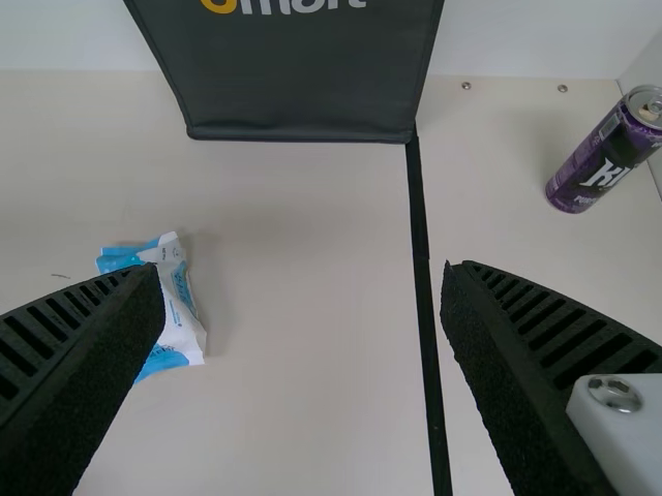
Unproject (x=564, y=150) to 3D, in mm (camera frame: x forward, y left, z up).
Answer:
(538, -310, 130)

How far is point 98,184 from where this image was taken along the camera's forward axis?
1.665ft

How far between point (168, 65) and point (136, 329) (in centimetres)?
42.8

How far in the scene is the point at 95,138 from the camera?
0.537 meters

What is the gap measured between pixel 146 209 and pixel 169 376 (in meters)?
0.205

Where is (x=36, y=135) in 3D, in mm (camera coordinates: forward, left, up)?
(538, 395, 150)

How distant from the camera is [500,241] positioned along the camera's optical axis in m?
0.481

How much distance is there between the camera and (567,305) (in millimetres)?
87

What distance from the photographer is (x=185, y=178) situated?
0.513 metres

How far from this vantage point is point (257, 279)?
0.457m

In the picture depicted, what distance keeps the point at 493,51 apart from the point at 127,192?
52.3cm

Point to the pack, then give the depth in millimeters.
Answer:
[178,311], 395 millimeters

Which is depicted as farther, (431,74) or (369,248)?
(431,74)

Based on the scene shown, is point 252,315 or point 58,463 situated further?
point 252,315

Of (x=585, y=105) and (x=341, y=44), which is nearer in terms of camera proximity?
(x=341, y=44)

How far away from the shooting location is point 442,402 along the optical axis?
1.327 ft

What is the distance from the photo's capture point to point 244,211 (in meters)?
0.494

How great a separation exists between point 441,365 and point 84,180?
1.583 feet
